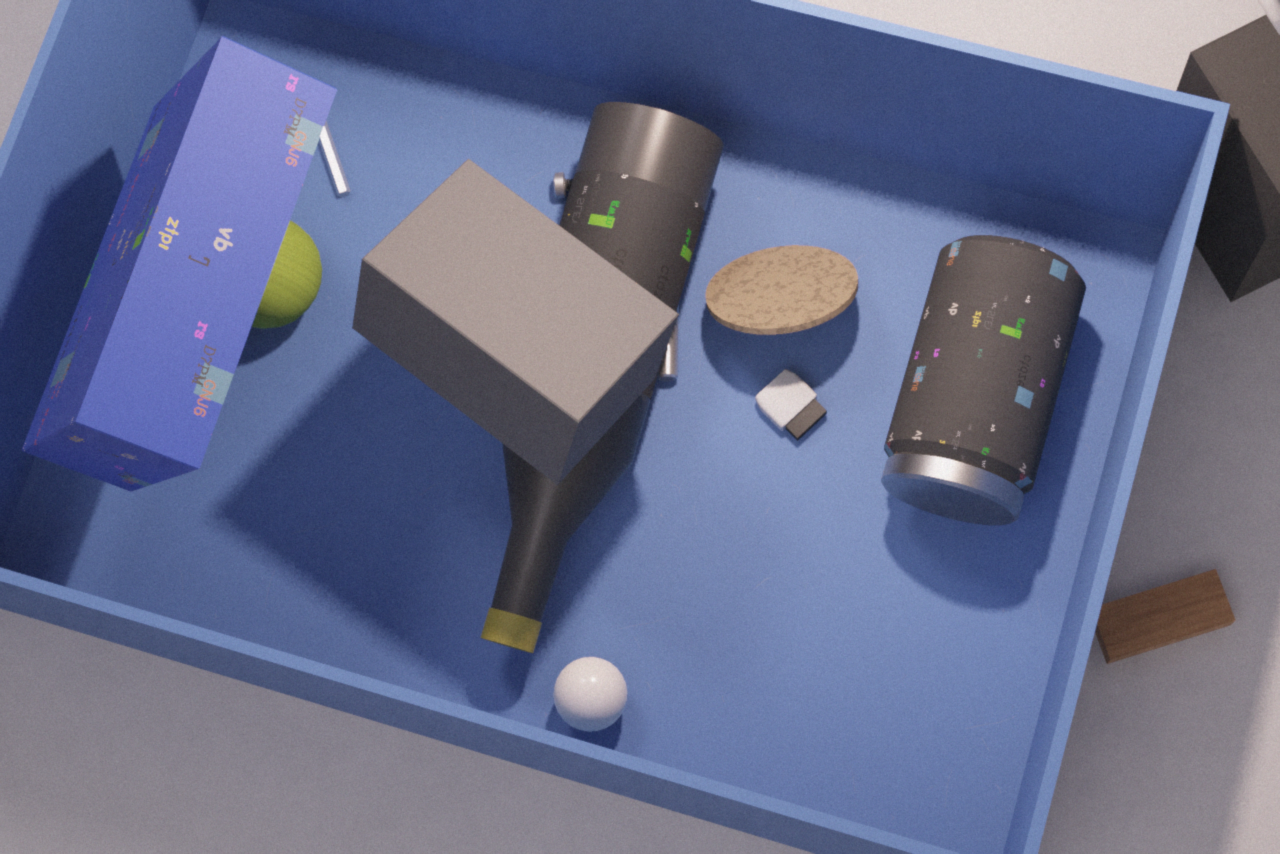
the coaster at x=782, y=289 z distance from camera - 1.2 m.
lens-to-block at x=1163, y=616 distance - 1.2 m.
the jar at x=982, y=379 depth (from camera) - 1.2 m.
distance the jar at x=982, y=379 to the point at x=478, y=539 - 0.3 m.
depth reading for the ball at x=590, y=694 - 1.2 m.
